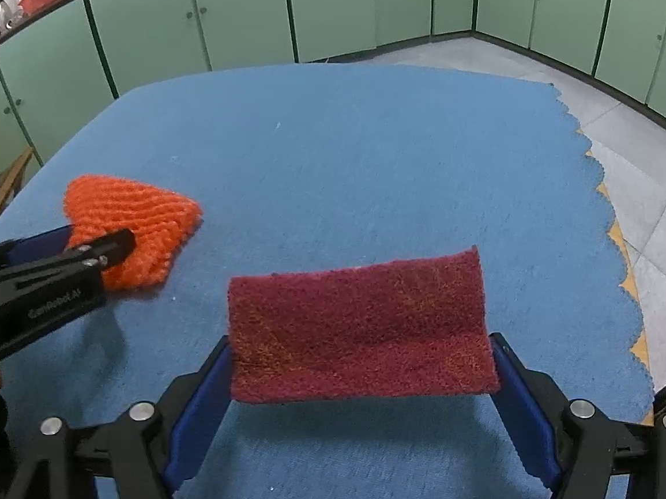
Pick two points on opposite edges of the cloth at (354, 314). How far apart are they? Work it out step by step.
Real size ~ 3.9 cm
Opposite edges: (349, 269), (365, 395)
Size in pixels = sqrt((365 - 349)**2 + (395 - 269)**2) = 127 px
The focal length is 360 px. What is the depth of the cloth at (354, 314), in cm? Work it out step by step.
Depth = focal length * real size / size in pixels = 360 * 3.9 / 127 = 11.1 cm
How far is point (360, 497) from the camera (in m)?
0.098
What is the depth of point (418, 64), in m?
1.690
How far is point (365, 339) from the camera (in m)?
0.104
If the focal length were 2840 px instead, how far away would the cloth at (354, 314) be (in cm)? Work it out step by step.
Depth = focal length * real size / size in pixels = 2840 * 3.9 / 127 = 87.2 cm
